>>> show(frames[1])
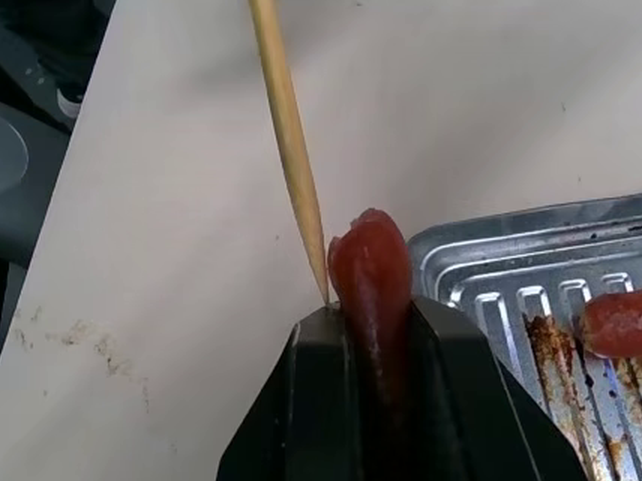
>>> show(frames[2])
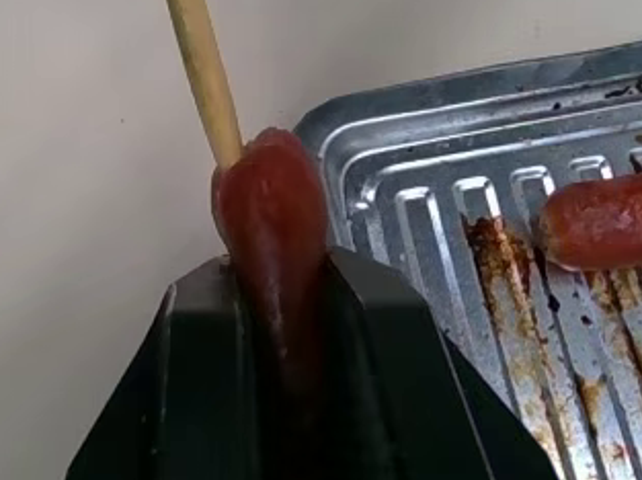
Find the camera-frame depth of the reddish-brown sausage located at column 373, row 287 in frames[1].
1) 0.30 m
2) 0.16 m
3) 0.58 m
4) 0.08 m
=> 4
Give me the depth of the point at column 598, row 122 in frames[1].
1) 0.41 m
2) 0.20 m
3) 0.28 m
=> 2
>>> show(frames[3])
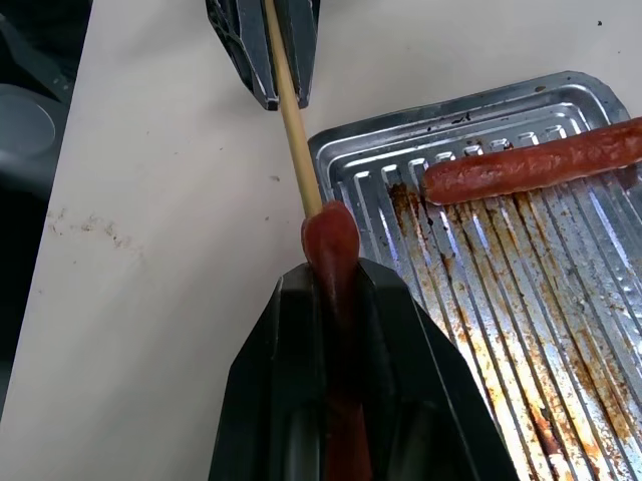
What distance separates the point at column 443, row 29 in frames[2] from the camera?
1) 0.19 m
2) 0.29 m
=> 1
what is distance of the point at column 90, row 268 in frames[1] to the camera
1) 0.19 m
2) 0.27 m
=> 1
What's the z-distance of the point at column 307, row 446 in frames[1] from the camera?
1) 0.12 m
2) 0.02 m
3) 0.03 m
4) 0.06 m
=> 4
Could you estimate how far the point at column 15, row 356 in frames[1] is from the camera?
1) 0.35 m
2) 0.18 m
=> 2
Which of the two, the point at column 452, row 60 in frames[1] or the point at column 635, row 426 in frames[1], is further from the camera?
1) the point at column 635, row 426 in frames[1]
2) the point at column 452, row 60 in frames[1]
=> 2
